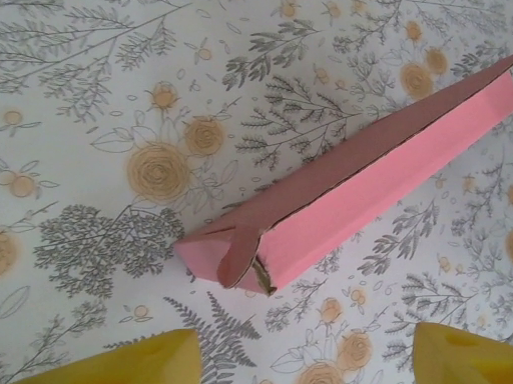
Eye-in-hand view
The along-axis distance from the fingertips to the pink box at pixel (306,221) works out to 2.7 in.
